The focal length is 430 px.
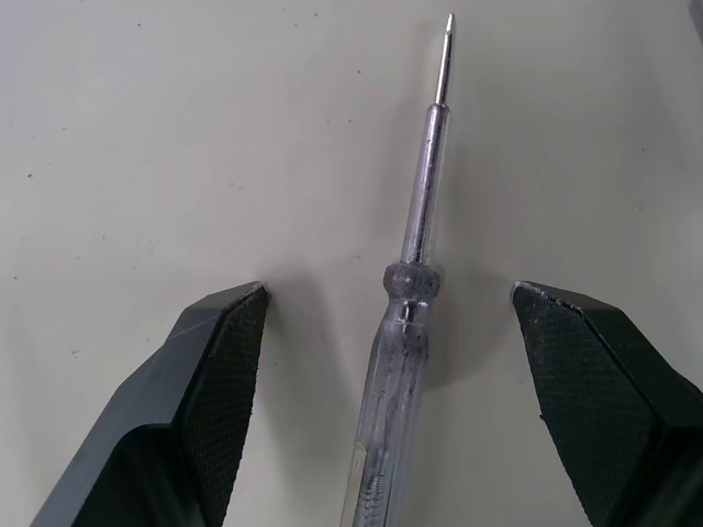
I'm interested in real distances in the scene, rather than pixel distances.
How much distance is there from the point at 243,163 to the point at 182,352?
0.178 feet

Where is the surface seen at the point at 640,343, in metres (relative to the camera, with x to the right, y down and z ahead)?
(0.045, 0.013, 0.068)

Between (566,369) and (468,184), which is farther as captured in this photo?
(468,184)

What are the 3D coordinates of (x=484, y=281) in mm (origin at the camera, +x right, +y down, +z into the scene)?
(30, 4, 102)

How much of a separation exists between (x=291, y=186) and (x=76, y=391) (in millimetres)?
70

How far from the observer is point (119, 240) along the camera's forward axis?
10.3cm

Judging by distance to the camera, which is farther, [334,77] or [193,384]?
[334,77]

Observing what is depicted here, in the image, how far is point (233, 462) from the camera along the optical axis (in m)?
0.078

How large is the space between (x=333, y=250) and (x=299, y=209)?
1.3 centimetres

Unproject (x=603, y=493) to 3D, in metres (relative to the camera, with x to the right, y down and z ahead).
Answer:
(0.039, 0.037, 0.068)

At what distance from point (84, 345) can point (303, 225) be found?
5.9 cm

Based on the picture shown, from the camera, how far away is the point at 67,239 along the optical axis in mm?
103

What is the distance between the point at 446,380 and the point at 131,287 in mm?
78

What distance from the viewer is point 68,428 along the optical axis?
98 millimetres

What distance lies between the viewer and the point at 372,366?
0.091m

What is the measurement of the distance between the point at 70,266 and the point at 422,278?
3.30 inches

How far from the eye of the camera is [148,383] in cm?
6.3

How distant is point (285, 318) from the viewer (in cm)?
10.1

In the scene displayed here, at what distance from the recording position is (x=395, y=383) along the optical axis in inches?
3.54

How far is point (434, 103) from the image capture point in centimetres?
10.6

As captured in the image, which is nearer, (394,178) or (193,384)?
(193,384)
